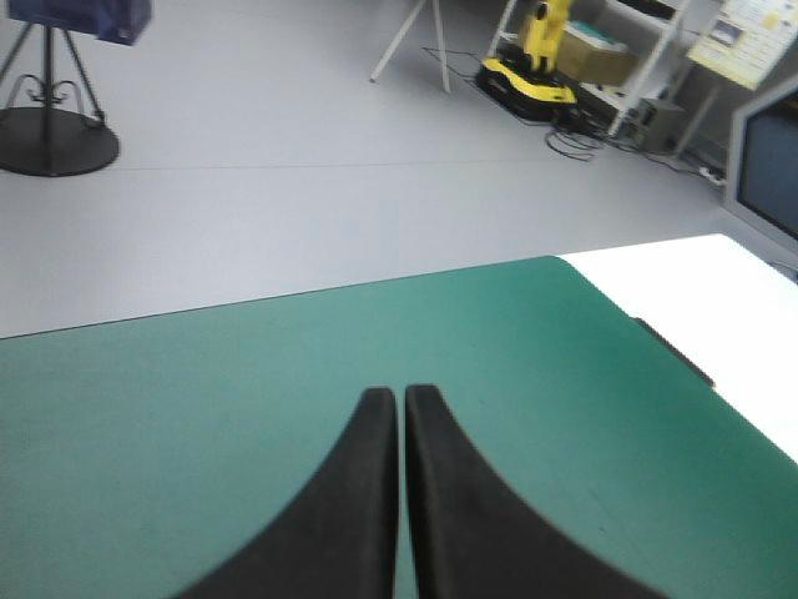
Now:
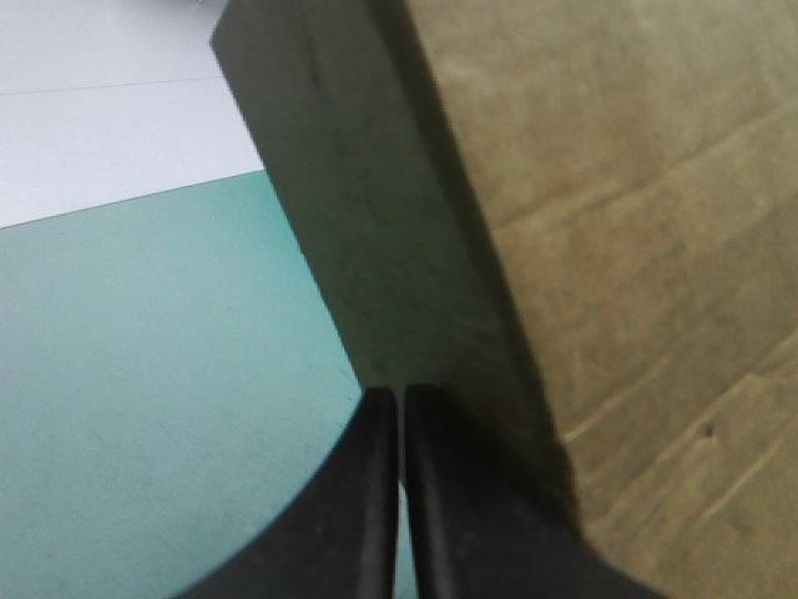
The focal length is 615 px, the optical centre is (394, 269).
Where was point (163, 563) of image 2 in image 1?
out of view
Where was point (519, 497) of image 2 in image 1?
on the gripper
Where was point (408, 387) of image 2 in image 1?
on the gripper
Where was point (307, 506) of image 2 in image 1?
on the gripper
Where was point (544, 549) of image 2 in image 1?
on the gripper
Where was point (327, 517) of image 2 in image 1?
on the gripper
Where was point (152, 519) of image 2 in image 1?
out of view
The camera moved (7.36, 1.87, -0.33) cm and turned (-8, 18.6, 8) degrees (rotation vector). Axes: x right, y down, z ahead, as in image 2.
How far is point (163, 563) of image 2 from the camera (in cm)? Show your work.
Match in image 1: out of view, so can't triangulate
Estimated depth ≈ 44.2 cm
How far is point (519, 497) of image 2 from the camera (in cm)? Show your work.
Match in image 1: it moves with the camera, so can't triangulate
Estimated depth ≈ 7.9 cm
